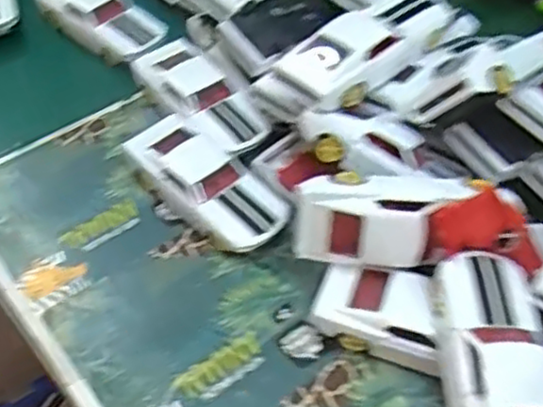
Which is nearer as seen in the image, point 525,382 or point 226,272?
point 525,382

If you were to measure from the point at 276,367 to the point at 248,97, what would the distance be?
0.728 ft

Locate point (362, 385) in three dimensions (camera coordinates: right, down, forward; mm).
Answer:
(55, 110, 417)

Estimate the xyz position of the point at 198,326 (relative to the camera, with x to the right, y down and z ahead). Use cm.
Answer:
(-4.7, 7.9, 43.9)

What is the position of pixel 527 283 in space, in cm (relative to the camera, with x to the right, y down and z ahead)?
(14.6, 4.6, 40.7)

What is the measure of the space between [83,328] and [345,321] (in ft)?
0.55

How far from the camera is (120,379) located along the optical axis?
16.23 inches

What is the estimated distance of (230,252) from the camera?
47.5 centimetres

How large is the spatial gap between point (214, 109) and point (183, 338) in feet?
0.62

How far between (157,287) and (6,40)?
0.33 metres

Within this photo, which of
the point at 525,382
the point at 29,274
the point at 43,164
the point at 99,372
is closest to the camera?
the point at 525,382

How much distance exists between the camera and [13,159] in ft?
1.73

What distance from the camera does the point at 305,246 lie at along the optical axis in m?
0.44

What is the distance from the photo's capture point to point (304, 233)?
43.0 cm

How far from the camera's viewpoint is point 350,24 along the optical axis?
1.611 ft

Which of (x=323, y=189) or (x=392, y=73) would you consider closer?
(x=323, y=189)

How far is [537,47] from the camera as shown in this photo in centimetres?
48.5

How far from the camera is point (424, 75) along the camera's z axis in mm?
491

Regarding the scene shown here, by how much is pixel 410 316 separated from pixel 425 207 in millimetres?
64

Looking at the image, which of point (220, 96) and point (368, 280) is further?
point (220, 96)

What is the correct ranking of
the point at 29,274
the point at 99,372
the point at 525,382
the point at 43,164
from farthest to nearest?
1. the point at 43,164
2. the point at 29,274
3. the point at 99,372
4. the point at 525,382

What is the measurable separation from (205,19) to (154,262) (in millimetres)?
229

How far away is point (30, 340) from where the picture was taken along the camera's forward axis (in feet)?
1.39
